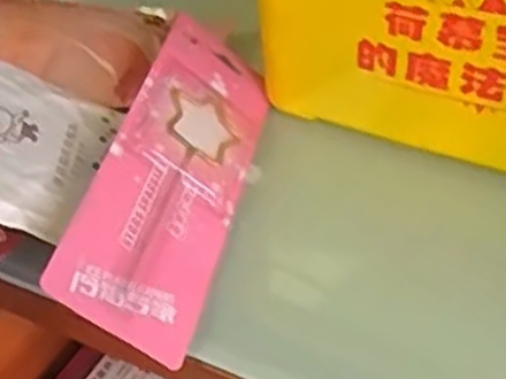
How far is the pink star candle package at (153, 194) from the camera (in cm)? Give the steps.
Edges: (244, 65), (106, 332)
Actual span ≈ 17.2 cm
Span in pixels = √((244 − 106)² + (332 − 65)²) = 301 px
Focal length ≈ 880 px
Depth = focal length × actual span ÷ span in pixels = 880 × 17.2 ÷ 301 = 50.3 cm
